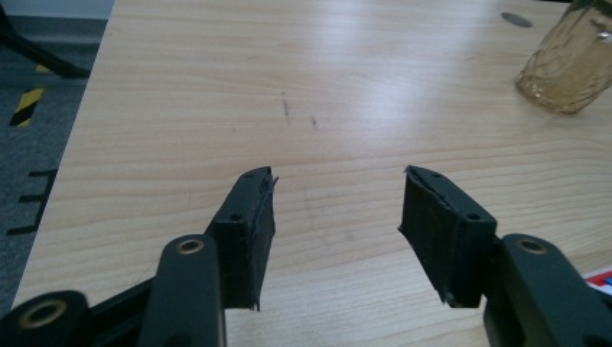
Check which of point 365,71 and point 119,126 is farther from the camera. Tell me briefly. Point 365,71 is further.
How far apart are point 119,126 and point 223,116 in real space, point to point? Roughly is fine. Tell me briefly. Somewhere around 0.07 meters.
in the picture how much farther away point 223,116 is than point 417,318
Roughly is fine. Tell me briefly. Something like 0.08 meters.
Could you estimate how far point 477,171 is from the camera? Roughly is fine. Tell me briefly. 0.25 meters or so.
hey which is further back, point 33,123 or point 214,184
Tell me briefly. Point 33,123 sits farther back.
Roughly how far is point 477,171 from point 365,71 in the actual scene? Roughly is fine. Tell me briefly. About 0.14 meters.
